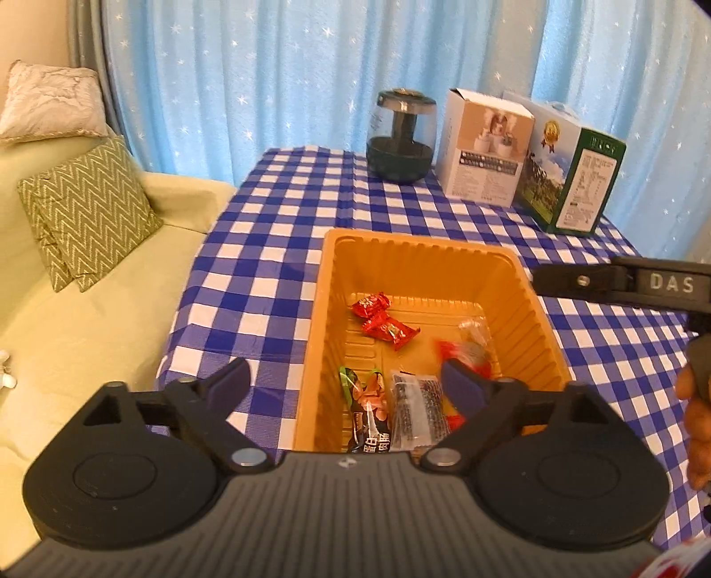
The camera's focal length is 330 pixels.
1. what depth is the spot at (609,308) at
37.3 centimeters
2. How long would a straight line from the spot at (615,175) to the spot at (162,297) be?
104.8 centimeters
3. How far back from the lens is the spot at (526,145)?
47.6 centimeters
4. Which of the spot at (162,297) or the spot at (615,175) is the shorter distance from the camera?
The spot at (615,175)
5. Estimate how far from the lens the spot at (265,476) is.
5.3 centimeters
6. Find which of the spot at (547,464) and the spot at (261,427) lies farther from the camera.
The spot at (261,427)
